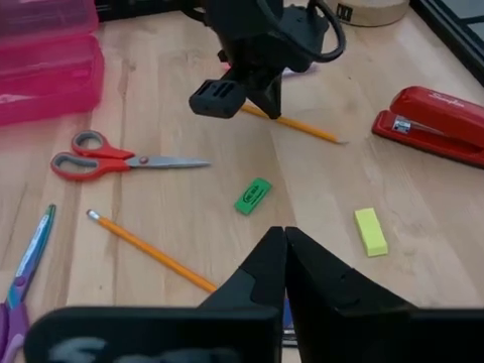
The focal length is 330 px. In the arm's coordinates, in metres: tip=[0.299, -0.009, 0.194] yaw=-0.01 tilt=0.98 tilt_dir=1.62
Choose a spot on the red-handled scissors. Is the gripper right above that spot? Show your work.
Red-handled scissors: at (104, 159)
Where the gripper would land: (283, 345)
Error right in the picture ≈ -0.203 m
Error up in the picture ≈ 0.203 m
Picture right, in the arm's axes = (cos(yaw), sin(yaw)) = (cos(-0.01), sin(-0.01)) = (1.000, -0.010)
Picture up, in the arm's axes = (-sin(yaw), cos(yaw)) = (0.010, 1.000)
Move = error right × picture right + error up × picture up = -0.203 × (1.000, -0.010) + 0.203 × (0.010, 1.000) = (-0.201, 0.205) m
Goal = tip + move = (0.299, -0.009) + (-0.201, 0.205) = (0.098, 0.196) m
Distance to move = √((-0.201)² + 0.205²) = 0.287 m
Lined up (within 0.02 m)? 0.287 ≥ 0.02, so no
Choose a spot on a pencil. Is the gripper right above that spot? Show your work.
Pencil: at (106, 223)
Where the gripper would land: (283, 345)
Error right in the picture ≈ -0.181 m
Error up in the picture ≈ 0.118 m
Picture right, in the arm's axes = (cos(yaw), sin(yaw)) = (cos(-0.01), sin(-0.01)) = (1.000, -0.010)
Picture up, in the arm's axes = (-sin(yaw), cos(yaw)) = (0.010, 1.000)
Move = error right × picture right + error up × picture up = -0.181 × (1.000, -0.010) + 0.118 × (0.010, 1.000) = (-0.180, 0.120) m
Goal = tip + move = (0.299, -0.009) + (-0.180, 0.120) = (0.119, 0.111) m
Distance to move = √((-0.180)² + 0.120²) = 0.216 m
Lined up (within 0.02 m)? 0.216 ≥ 0.02, so no
